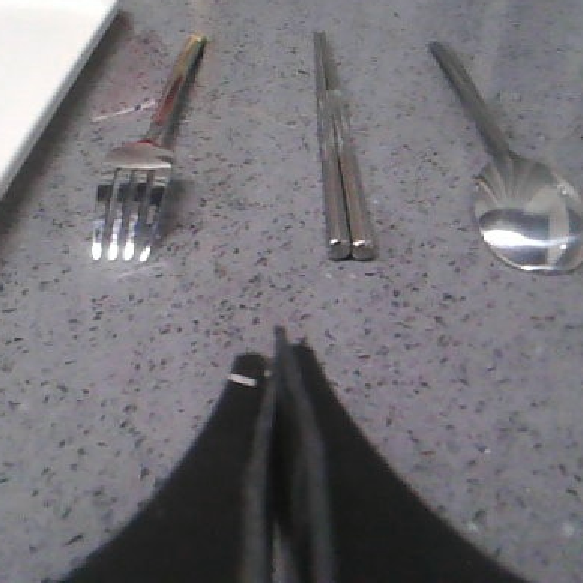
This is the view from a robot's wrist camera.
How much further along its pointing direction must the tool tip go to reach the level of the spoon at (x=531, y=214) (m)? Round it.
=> 0.14
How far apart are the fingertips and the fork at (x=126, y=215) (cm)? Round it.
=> 13
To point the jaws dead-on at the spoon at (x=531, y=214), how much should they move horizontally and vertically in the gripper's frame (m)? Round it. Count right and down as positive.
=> (0.09, 0.02)
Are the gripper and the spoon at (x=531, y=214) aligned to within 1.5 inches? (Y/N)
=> N
